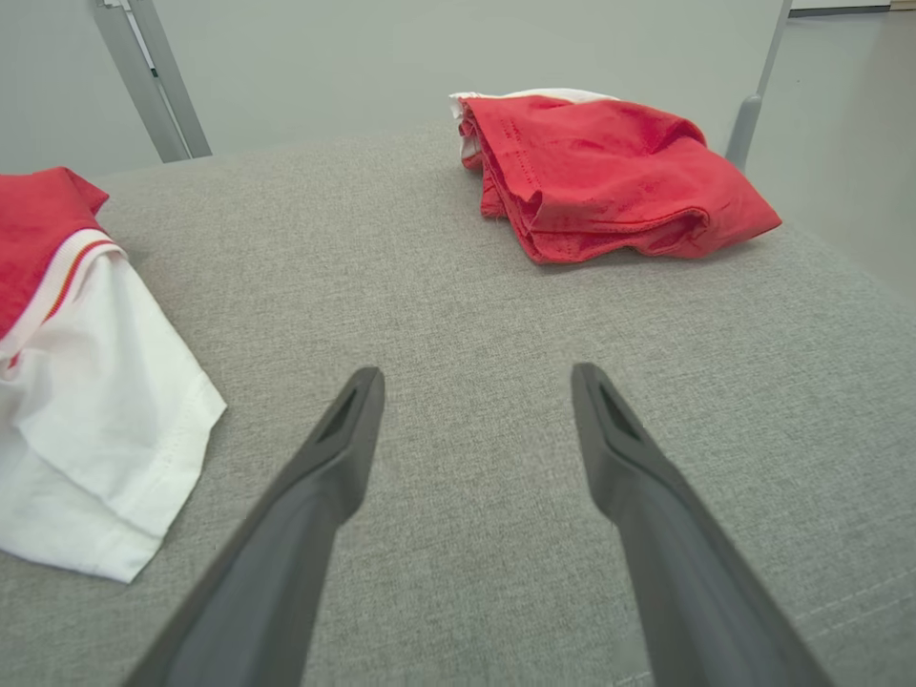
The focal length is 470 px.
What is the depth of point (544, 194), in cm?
22.7
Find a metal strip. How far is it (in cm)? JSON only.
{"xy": [190, 125], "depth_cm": 69.0}
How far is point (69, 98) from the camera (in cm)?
62.3
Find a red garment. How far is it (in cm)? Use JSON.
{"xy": [606, 175], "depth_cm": 26.0}
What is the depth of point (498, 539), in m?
0.163
